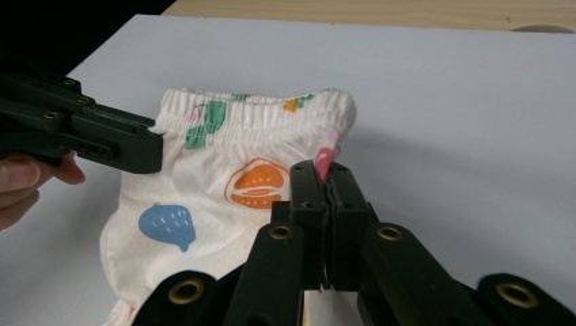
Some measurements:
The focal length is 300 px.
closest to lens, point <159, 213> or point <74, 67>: Point <159, 213>.
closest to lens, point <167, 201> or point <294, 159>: Point <294, 159>.
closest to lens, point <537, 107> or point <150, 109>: Point <537, 107>.
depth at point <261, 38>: 30.3 centimeters.
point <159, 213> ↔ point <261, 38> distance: 22.5 centimeters.
